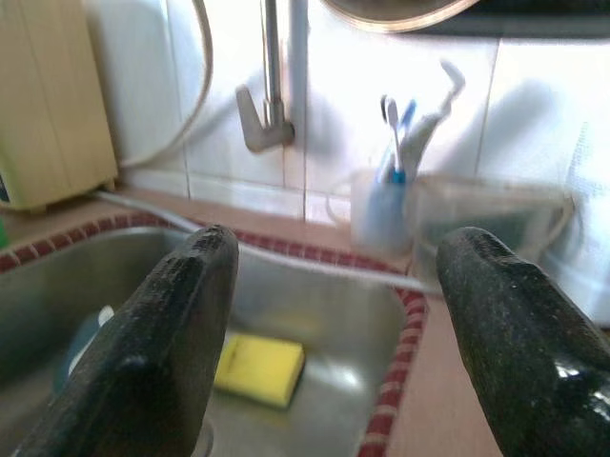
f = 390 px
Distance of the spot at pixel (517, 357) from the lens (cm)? approx. 6.3 centimeters
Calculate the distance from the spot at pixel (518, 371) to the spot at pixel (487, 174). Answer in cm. approx. 35.8 centimeters
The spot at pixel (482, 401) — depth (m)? approx. 0.074 meters
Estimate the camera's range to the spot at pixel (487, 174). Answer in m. approx. 0.380 meters
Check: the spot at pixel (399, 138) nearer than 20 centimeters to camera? no
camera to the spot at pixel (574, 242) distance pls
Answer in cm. approx. 29.4 centimeters
